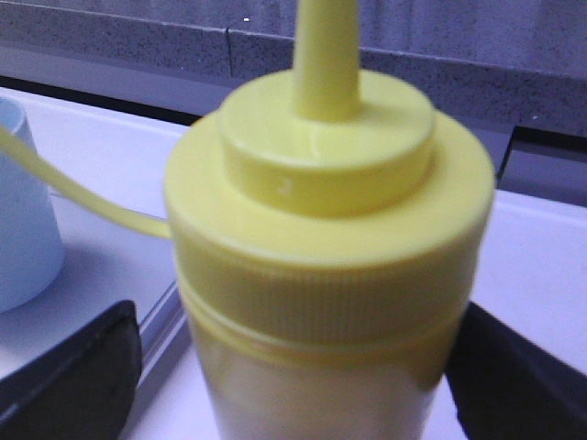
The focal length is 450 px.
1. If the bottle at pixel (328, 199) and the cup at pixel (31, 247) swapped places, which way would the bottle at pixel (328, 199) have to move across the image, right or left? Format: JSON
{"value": "left"}
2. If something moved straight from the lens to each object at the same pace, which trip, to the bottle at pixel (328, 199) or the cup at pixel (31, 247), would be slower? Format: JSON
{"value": "the cup"}
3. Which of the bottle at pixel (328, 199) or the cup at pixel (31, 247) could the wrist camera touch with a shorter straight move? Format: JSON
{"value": "the bottle"}
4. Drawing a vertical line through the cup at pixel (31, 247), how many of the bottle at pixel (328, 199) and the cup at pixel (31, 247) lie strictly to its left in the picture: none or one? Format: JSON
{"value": "none"}
